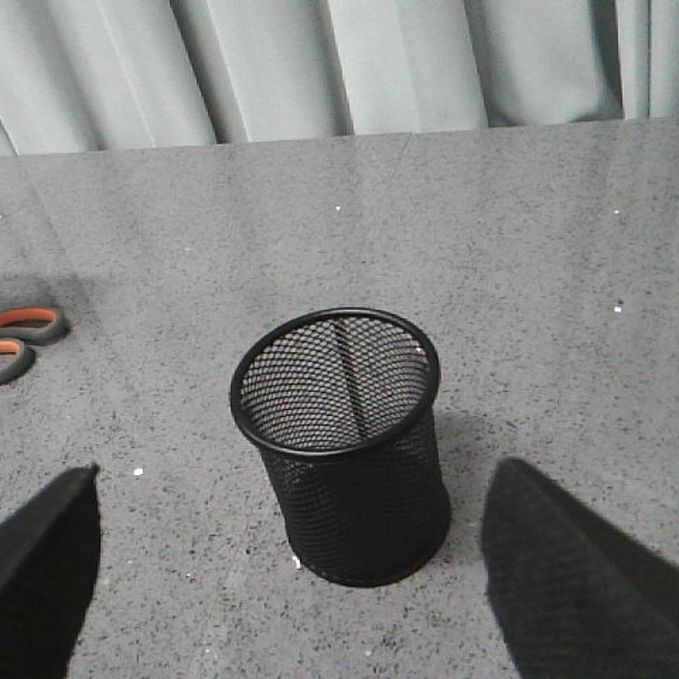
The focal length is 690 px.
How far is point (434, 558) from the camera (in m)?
0.32
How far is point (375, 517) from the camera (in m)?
0.29
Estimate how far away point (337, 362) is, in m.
0.34
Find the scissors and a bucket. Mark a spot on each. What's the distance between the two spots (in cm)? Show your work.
Scissors: at (3, 341), depth ≈ 51.2 cm
Bucket: at (357, 453), depth ≈ 26.2 cm
Offset across the image ≈ 24.2 cm
Depth offset = 51.2 − 26.2 = 25.0 cm
Distance = √(offset across the image² + depth offset²) = √(24.2² + 25.0²) = 34.8 cm
